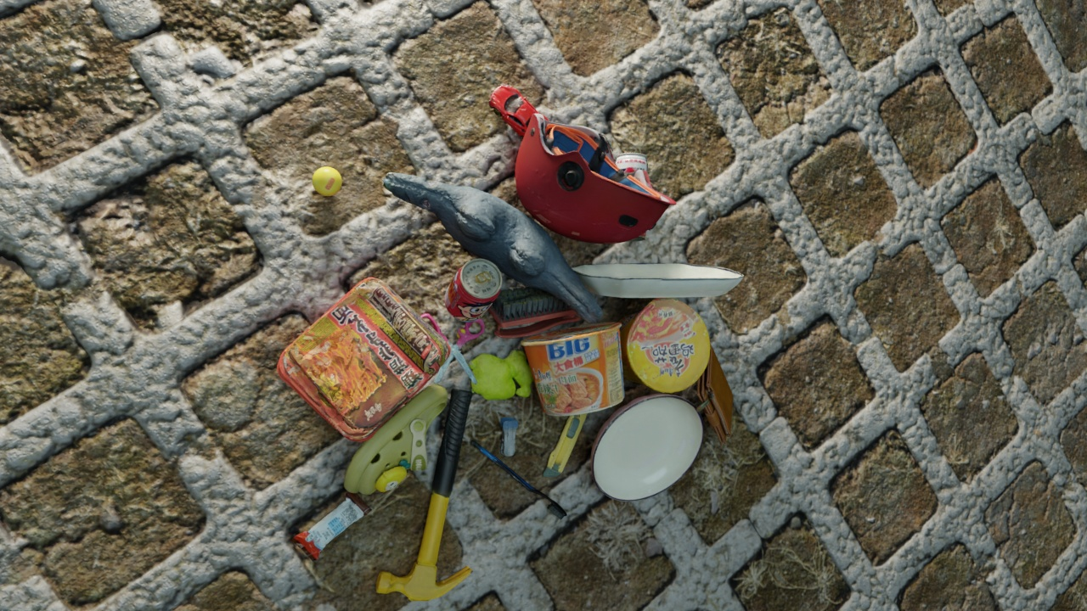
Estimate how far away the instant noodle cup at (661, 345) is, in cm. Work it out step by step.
Opposite edges: (666, 298), (666, 393)
True span ≈ 14.6 cm
Span in pixels = 393 − 298 = 95 px
Focal length ≈ 780 px
Distance from the camera = focal length × true span ÷ span in pixels = 780 × 14.6 ÷ 95 = 119.9 cm
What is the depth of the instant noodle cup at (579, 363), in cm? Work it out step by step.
Opposite edges: (524, 351), (621, 351)
True span ≈ 14.2 cm
Span in pixels = 621 − 524 = 97 px
Distance from the camera = focal length × true span ÷ span in pixels = 780 × 14.2 ÷ 97 = 114.2 cm
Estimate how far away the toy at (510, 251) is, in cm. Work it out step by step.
Opposite edges: (383, 177), (601, 308)
True span ≈ 36.3 cm
Span in pixels = √((601 − 383)² + (308 − 177)²) = 254 px
Distance from the camera = focal length × true span ÷ span in pixels = 780 × 36.3 ÷ 254 = 111.5 cm
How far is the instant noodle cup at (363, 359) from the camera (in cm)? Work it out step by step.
Opposite edges: (412, 309), (313, 409)
True span ≈ 19.2 cm
Span in pixels = √((412 − 313)² + (409 − 309)²) = 141 px
Distance from the camera = focal length × true span ÷ span in pixels = 780 × 19.2 ÷ 141 = 106.2 cm
